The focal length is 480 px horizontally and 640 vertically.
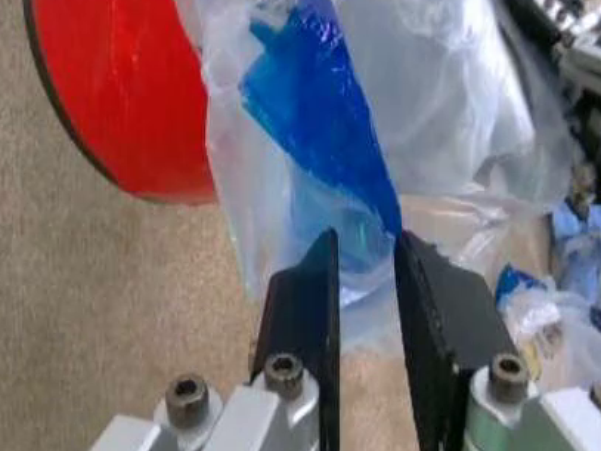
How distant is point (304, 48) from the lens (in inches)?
4.39

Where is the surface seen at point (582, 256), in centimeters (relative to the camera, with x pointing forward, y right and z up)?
(109.1, 67.0, -5.5)

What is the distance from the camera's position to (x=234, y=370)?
20.93 inches

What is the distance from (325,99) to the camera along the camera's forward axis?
0.376ft

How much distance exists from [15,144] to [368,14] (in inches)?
15.90

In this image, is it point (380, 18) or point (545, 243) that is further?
point (545, 243)

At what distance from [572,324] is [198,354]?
2.454 feet

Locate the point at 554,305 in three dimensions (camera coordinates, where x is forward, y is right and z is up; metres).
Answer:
(0.890, 0.493, -0.116)

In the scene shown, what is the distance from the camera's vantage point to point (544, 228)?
1.18 metres

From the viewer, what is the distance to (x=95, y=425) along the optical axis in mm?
423

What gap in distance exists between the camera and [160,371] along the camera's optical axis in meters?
0.48

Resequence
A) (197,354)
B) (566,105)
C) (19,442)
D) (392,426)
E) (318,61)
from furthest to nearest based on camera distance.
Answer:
(392,426), (197,354), (19,442), (566,105), (318,61)

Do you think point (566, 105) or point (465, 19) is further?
point (566, 105)

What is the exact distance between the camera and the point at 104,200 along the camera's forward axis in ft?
1.58

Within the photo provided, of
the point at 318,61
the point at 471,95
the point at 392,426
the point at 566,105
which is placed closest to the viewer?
the point at 318,61

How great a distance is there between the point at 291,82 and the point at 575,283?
1.16 metres

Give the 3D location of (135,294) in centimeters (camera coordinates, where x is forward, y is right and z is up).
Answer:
(48.0, -16.3, -5.3)

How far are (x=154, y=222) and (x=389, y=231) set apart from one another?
1.389ft

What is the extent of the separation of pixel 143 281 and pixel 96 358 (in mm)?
75

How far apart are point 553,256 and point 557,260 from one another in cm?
1.8

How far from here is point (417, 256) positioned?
121mm

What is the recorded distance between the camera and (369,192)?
0.12m

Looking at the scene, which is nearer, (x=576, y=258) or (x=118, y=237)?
(x=118, y=237)
